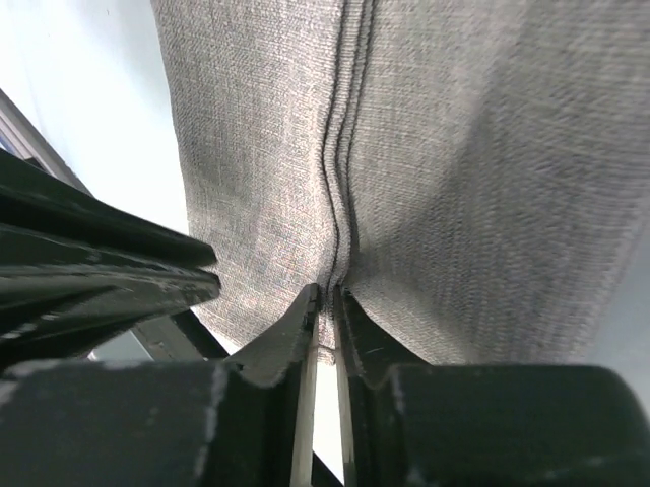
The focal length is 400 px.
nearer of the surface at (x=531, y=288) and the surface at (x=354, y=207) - The surface at (x=531, y=288).
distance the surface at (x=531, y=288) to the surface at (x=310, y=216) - 76mm.
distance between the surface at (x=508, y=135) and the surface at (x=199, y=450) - 92mm.
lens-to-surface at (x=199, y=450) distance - 33mm.
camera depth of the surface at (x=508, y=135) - 95mm.
